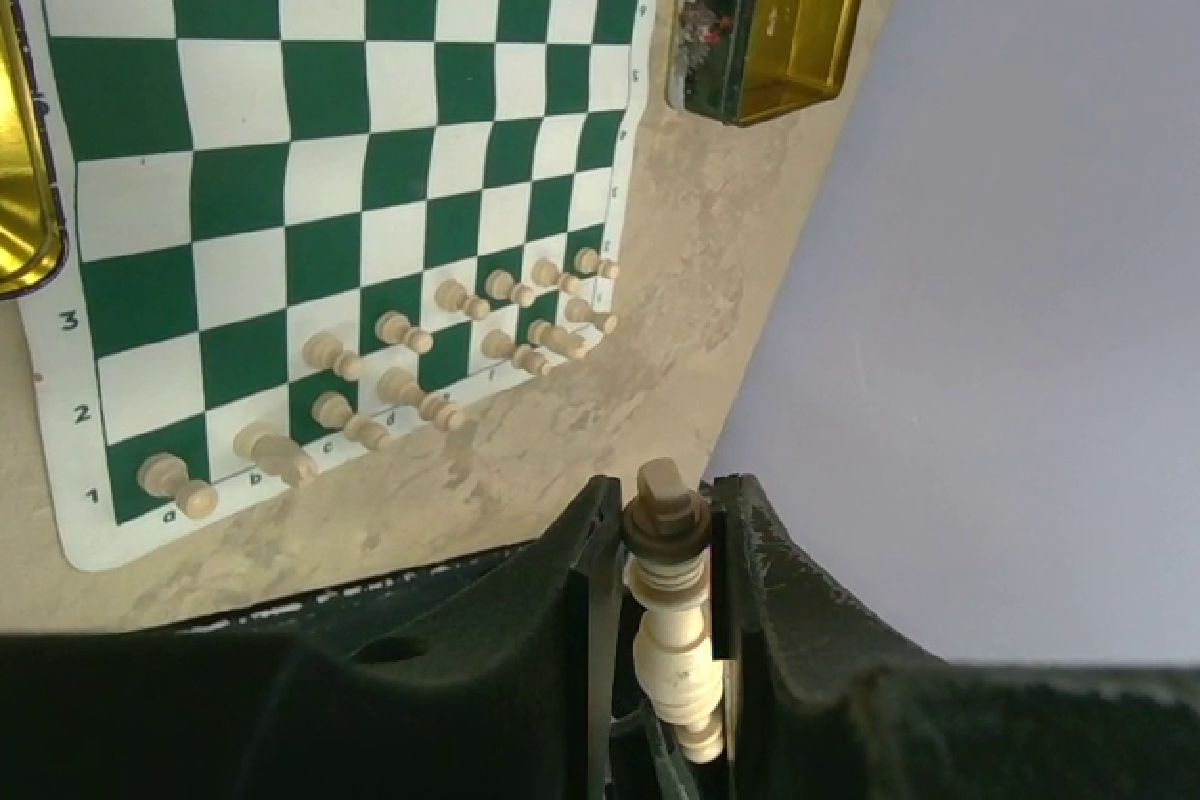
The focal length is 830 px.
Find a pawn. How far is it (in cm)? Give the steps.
Location: (161, 475)
Endpoints: (144, 464), (214, 506)
Size in the image = √((214 - 144)² + (506 - 464)²) = 82 px
True size ≈ 3.3 cm
Distance from the camera = focal length × true size / size in the image = 830 × 3.3 / 82 = 33.4 cm
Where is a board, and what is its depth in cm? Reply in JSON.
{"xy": [343, 92], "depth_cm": 33.1}
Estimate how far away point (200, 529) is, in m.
0.355
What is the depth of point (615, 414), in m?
0.647
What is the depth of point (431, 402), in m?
0.410
